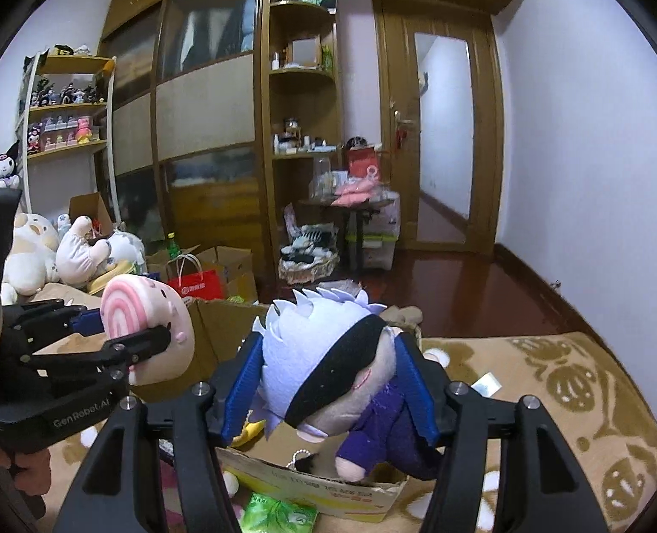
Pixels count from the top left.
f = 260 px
what depth is the surface at 436,149 at
Report lengths in m. A rough figure will do.
Answer:
1.6 m
How far is the surface at 311,174 from where the picture was taken? Report lengths in m. A rough figure will do.
Answer:
1.4 m
Camera distance of the surface at 506,255? Report lengths in m. A rough figure will do.
Answer:
1.6 m
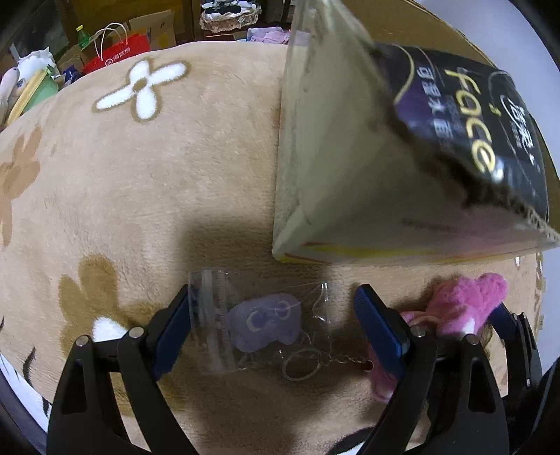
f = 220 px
what depth is the surface at 353,340 at
Report lengths in m. A rough figure will do.
Answer:
0.1 m
How far is the surface at 263,280 from where the picture was taken? Report lengths in m. A rough figure will do.
Answer:
0.1 m
Camera distance of the surface at 172,297? Report lengths in m. A rough figure will do.
Answer:
0.1 m
